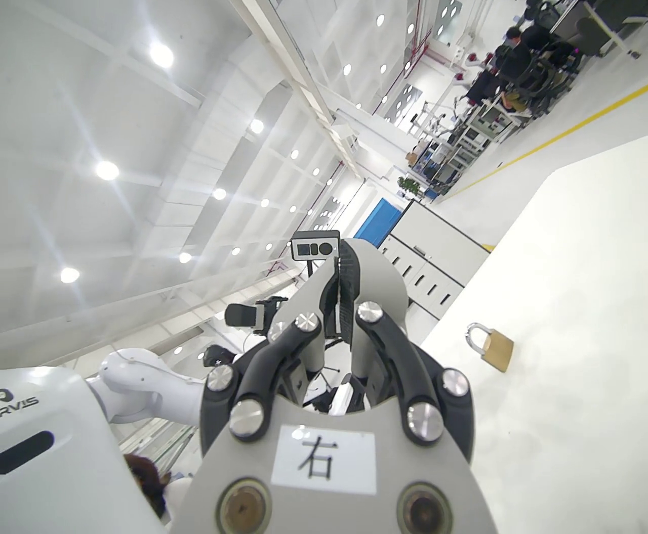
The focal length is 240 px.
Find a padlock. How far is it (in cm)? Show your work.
Position in the image: (490, 343)
Endpoints: (480, 358), (498, 331)
Span in the image = √((498 − 480)² + (358 − 331)²) = 32 px
Physical span ≈ 4.3 cm
Distance = focal length × physical span ÷ span in the image = 240 × 4.3 ÷ 32 = 32.2 cm
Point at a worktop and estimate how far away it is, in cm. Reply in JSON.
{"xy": [566, 323], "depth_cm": 25.5}
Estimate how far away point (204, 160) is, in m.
3.884
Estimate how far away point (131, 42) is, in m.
2.289
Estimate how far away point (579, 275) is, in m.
0.276
